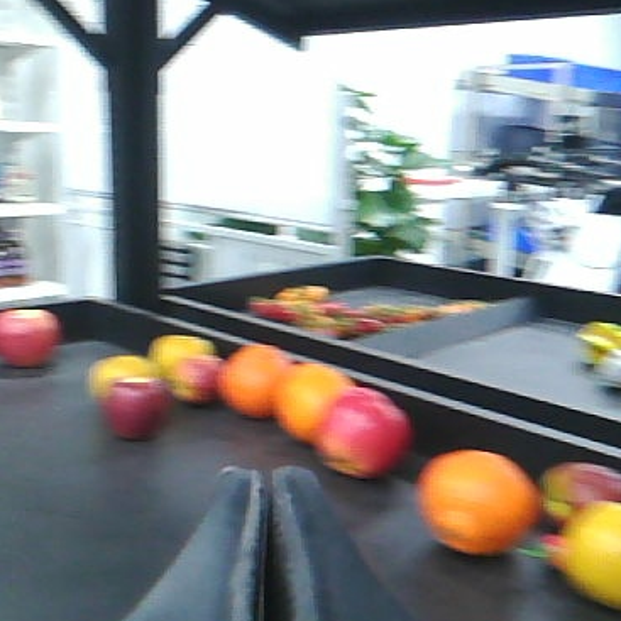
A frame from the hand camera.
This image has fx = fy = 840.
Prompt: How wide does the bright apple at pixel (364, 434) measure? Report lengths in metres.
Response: About 0.091 metres across.

